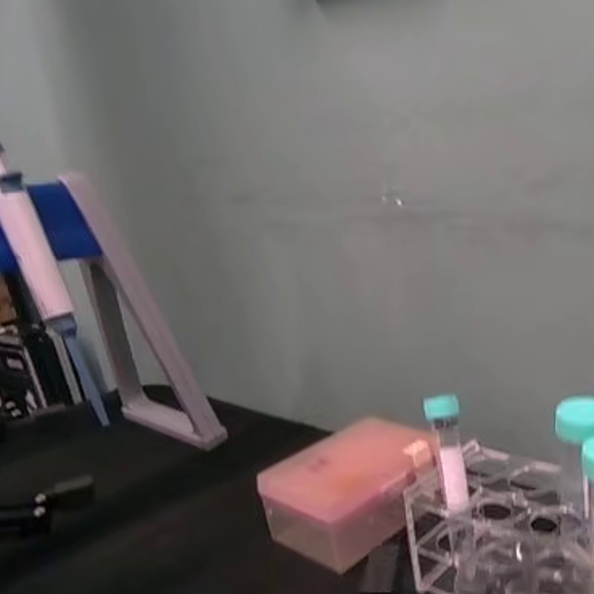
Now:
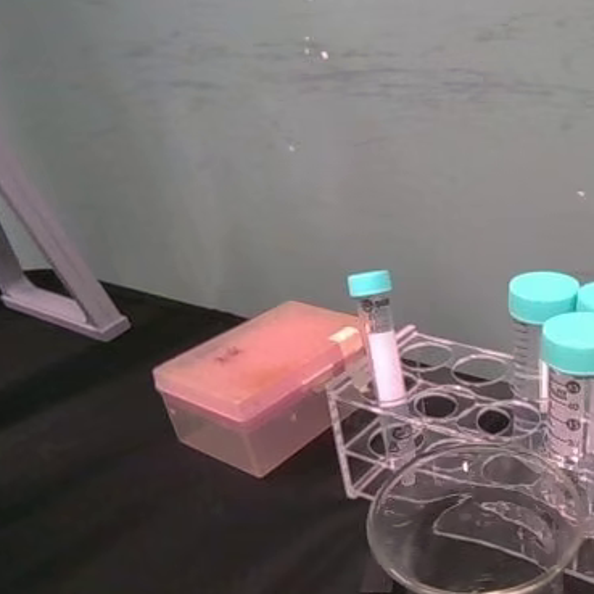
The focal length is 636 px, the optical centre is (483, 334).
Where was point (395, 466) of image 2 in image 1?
[458, 563]
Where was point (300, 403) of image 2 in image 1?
[377, 506]
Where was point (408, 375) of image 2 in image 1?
[471, 485]
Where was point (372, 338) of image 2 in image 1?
[443, 453]
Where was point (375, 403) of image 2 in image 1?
[444, 507]
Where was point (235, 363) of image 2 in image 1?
[325, 471]
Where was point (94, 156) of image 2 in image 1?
[195, 284]
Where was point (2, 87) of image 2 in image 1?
[126, 228]
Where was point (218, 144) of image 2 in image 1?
[303, 274]
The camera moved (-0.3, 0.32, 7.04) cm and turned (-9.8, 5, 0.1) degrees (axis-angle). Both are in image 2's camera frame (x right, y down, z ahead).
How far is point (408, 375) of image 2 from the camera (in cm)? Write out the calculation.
In image 1: (471, 485)
Lens distortion: small
Without the rotation = (471, 485) rotated by (9.8, -5, -0.1) degrees = (416, 374)
Parallax in x = 416 - 408 = 8 px, too small to triangulate
Depth: about 35.1 cm
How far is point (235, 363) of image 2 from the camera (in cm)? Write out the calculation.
In image 1: (325, 471)
Lens distortion: small
Without the rotation = (325, 471) rotated by (9.8, -5, -0.1) degrees = (269, 362)
Parallax in x = 269 - 235 = 34 px
Pixels from centre = 269 - 483 = -214 px
Depth = (focal length * move right - pixels from centre * move ahead) / parallax = (636 * (-0.3) - (-214) * 7.04) / 34 = (-190.8 - (-1506.56)) / 34 = 1315.76 / 34 = 38.7 cm
